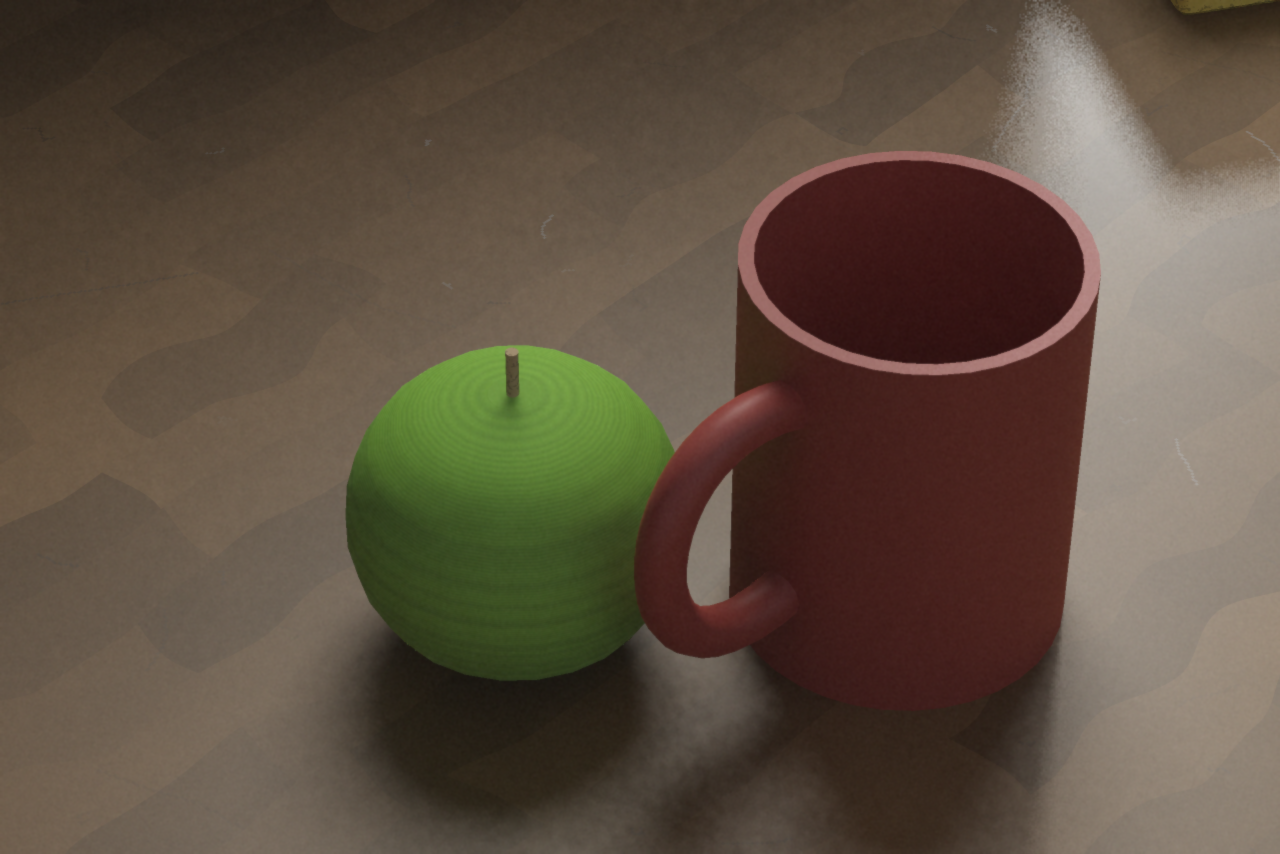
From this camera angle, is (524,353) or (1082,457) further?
(1082,457)

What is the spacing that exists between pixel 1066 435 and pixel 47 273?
0.252 meters

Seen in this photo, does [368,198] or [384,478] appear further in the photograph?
[368,198]

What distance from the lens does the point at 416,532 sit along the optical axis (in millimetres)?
667

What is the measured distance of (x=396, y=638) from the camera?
2.335ft

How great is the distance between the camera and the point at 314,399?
767mm

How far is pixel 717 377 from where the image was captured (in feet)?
2.537

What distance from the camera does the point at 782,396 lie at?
65.3 centimetres

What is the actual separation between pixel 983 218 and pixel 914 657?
86mm

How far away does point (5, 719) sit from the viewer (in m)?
0.694

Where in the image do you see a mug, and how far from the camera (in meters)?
[884,463], 0.656 meters

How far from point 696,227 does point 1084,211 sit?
0.089 metres

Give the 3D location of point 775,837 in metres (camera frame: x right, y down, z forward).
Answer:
(0.025, 0.077, 0.671)

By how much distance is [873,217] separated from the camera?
69.8 centimetres

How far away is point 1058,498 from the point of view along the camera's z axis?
68.0 cm

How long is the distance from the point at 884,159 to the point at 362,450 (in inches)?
4.54

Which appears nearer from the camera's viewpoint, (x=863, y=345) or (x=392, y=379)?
(x=863, y=345)

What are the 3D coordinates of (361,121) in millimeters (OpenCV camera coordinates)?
(-66, -72, 844)
